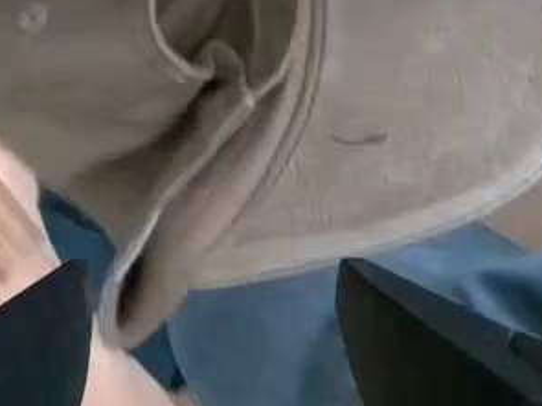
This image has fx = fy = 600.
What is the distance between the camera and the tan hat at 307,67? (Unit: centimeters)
The depth is 17 cm.
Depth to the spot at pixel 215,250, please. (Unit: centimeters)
I'd say 19 cm.
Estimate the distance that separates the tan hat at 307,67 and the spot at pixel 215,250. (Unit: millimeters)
Just about 64 mm.
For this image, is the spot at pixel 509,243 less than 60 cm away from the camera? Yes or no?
Yes
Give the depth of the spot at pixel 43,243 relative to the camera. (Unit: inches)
That's 15 in.
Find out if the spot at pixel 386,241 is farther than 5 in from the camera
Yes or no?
Yes
